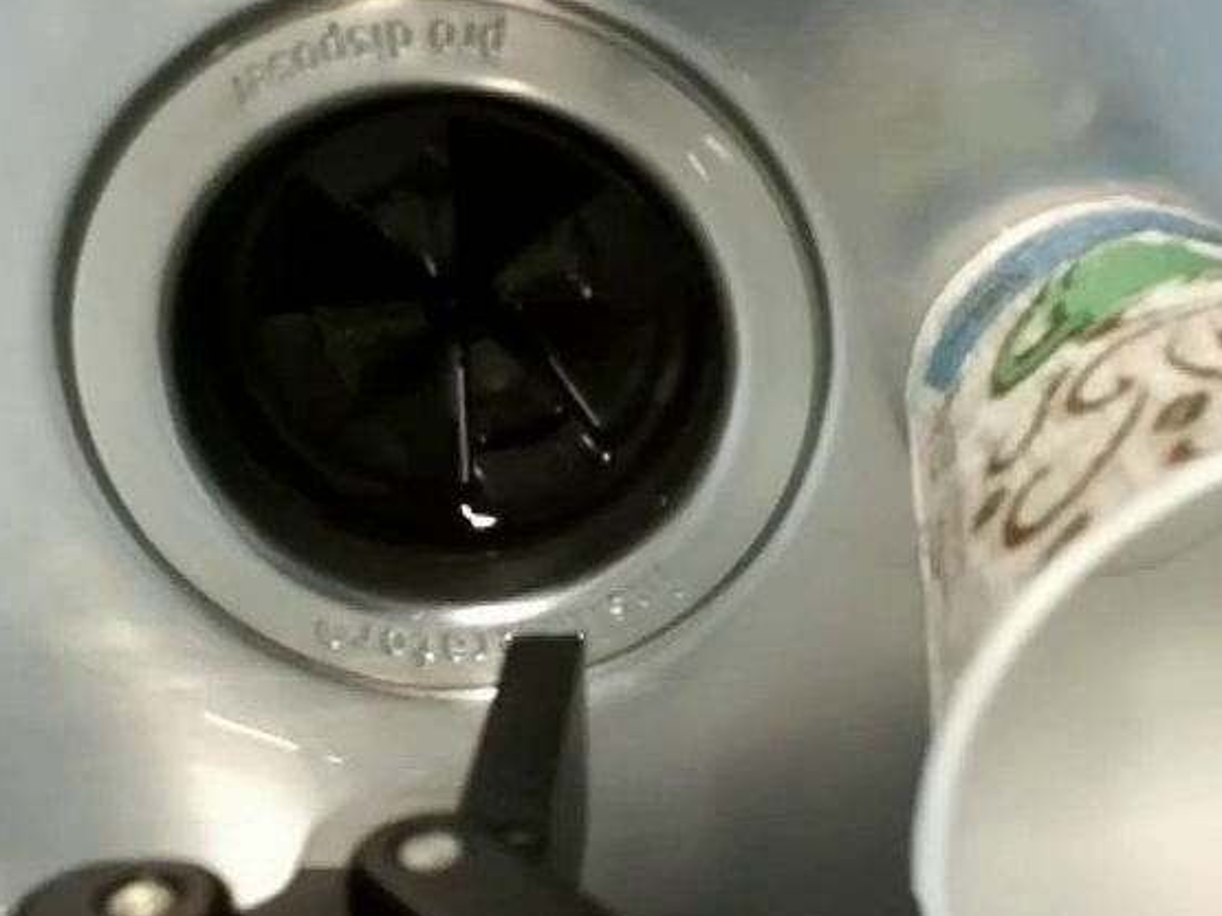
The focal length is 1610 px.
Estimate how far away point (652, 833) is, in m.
0.294
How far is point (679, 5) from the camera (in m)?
0.227
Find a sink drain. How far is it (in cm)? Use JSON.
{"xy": [448, 307], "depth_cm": 27.8}
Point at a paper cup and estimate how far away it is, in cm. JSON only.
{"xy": [1220, 857], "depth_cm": 20.3}
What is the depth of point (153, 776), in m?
0.278
